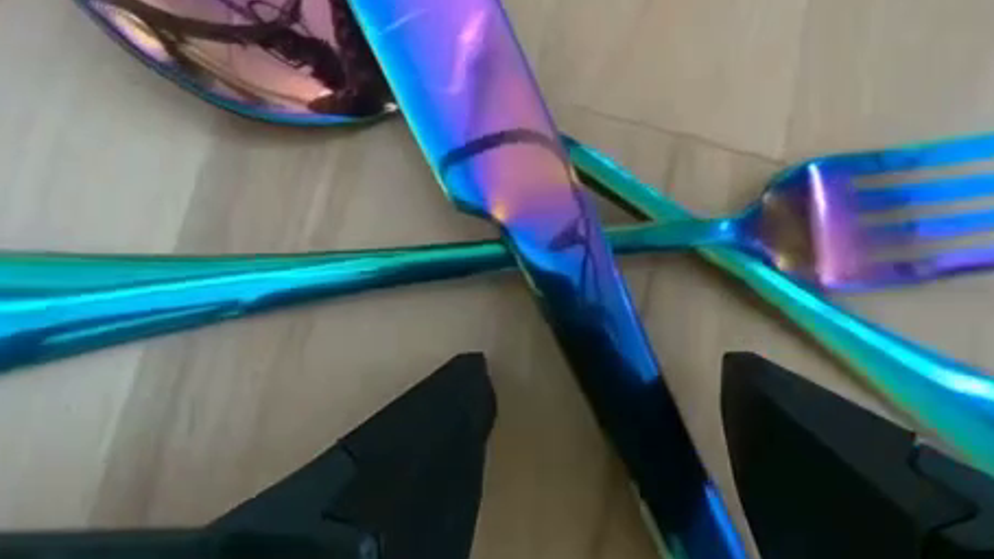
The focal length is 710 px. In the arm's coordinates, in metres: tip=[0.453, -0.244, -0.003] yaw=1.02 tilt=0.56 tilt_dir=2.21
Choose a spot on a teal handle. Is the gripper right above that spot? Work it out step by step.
Teal handle: at (123, 295)
Going straight down, the gripper lands at: (606, 392)
Gap right in the picture ≈ -0.068 m
Gap up in the picture ≈ 0.013 m
Picture right, in the arm's axes = (cos(yaw), sin(yaw)) = (cos(1.02), sin(1.02)) = (0.523, 0.852)
Picture up, in the arm's axes = (-sin(yaw), cos(yaw)) = (-0.852, 0.523)
Move = gap right · picture right + gap up · picture up = -0.068 · (0.523, 0.852) + 0.013 · (-0.852, 0.523) = (-0.047, -0.051) m
Target = tip + move = (0.453, -0.244) + (-0.047, -0.051) = (0.406, -0.295) m
Distance to move = √((-0.047)² + (-0.051)²) = 0.069 m
Lined up (within 0.02 m)? 0.069 ≥ 0.02, so no
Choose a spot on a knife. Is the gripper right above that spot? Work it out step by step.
Knife: at (558, 243)
Going straight down, the gripper lands at: (606, 392)
Gap right in the picture ≈ -0.011 m
Gap up in the picture ≈ 0.020 m
Picture right, in the arm's axes = (cos(yaw), sin(yaw)) = (cos(1.02), sin(1.02)) = (0.523, 0.852)
Picture up, in the arm's axes = (-sin(yaw), cos(yaw)) = (-0.852, 0.523)
Move = gap right · picture right + gap up · picture up = -0.011 · (0.523, 0.852) + 0.020 · (-0.852, 0.523) = (-0.023, 0.001) m
Target = tip + move = (0.453, -0.244) + (-0.023, 0.001) = (0.430, -0.243) m
Distance to move = √((-0.023)² + 0.001²) = 0.023 m
Lined up (within 0.02 m)? 0.023 ≥ 0.02, so no
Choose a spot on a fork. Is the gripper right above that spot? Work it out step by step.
Fork: at (829, 230)
Going straight down, the gripper lands at: (606, 392)
Gap right in the picture ≈ 0.035 m
Gap up in the picture ≈ 0.026 m
Picture right, in the arm's axes = (cos(yaw), sin(yaw)) = (cos(1.02), sin(1.02)) = (0.523, 0.852)
Picture up, in the arm's axes = (-sin(yaw), cos(yaw)) = (-0.852, 0.523)
Move = gap right · picture right + gap up · picture up = 0.035 · (0.523, 0.852) + 0.026 · (-0.852, 0.523) = (-0.004, 0.043) m
Target = tip + move = (0.453, -0.244) + (-0.004, 0.043) = (0.449, -0.201) m
Distance to move = √((-0.004)² + 0.043²) = 0.043 m
Lined up (within 0.02 m)? 0.043 ≥ 0.02, so no
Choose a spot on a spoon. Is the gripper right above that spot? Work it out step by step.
Spoon: at (186, 1)
Going straight down, the gripper lands at: (606, 392)
Gap right in the picture ≈ -0.062 m
Gap up in the picture ≈ 0.053 m
Picture right, in the arm's axes = (cos(yaw), sin(yaw)) = (cos(1.02), sin(1.02)) = (0.523, 0.852)
Picture up, in the arm's axes = (-sin(yaw), cos(yaw)) = (-0.852, 0.523)
Move = gap right · picture right + gap up · picture up = -0.062 · (0.523, 0.852) + 0.053 · (-0.852, 0.523) = (-0.078, -0.025) m
Target = tip + move = (0.453, -0.244) + (-0.078, -0.025) = (0.375, -0.269) m
Distance to move = √((-0.078)² + (-0.025)²) = 0.082 m
Lined up (within 0.02 m)? 0.082 ≥ 0.02, so no
